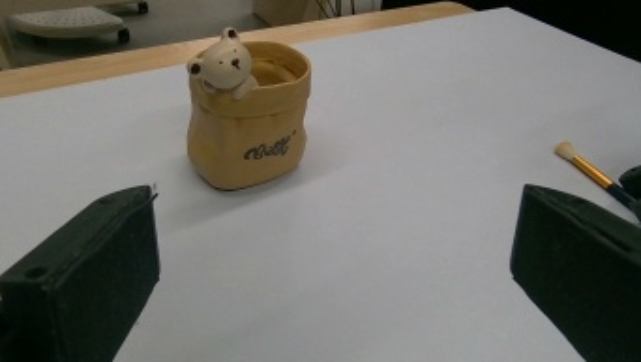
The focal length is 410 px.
Query: Which of the two, the yellow sack-shaped pot at pixel (248, 119) or the spot at (109, 239), is further from the camera?
Result: The yellow sack-shaped pot at pixel (248, 119).
Query: What is the depth value of the spot at (353, 319) in millimetres?
Result: 216 millimeters.
Query: Range to the spot at (152, 2) in millimetres?
Result: 2101 millimeters.
Query: Depth comparison between the spot at (499, 45) and the spot at (521, 301): which is farther?
Result: The spot at (499, 45).
Query: Estimate the camera's range to the spot at (47, 169). In millimetres, please.
Result: 271 millimeters.
Query: What's the z-distance of the spot at (235, 14) from the camera in millimetres?
Result: 2100 millimeters.
Query: If you measured straight from the yellow sack-shaped pot at pixel (248, 119) to the spot at (152, 2) with a ruler, what would you get in millimetres?
Result: 2239 millimeters.
